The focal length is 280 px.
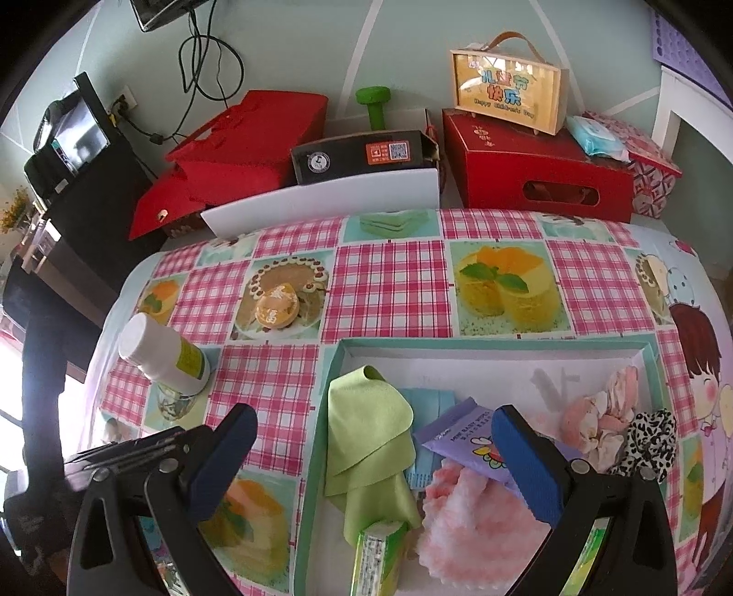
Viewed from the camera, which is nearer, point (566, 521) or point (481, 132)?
point (566, 521)

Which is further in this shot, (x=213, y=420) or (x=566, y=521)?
(x=213, y=420)

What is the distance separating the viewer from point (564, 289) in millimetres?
240

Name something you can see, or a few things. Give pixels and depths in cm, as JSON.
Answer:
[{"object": "tray", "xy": [321, 412], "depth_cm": 19.8}]

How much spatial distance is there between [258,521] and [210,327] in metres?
0.23

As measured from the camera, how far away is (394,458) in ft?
0.56

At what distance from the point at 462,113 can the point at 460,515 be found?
2.013 feet

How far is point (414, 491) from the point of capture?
0.17 m

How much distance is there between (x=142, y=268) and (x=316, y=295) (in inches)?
17.19

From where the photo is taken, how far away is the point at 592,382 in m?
0.19

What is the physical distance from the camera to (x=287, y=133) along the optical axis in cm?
36.9

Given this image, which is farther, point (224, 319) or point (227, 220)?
point (227, 220)

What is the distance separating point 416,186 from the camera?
0.35 metres

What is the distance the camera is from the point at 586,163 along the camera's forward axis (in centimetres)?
29.4

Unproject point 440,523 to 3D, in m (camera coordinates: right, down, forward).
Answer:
(0.039, 0.114, 0.127)

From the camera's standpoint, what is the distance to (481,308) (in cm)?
25.0

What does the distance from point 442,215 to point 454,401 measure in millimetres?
227

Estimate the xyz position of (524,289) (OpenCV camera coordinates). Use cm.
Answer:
(15.1, -3.4, 24.9)
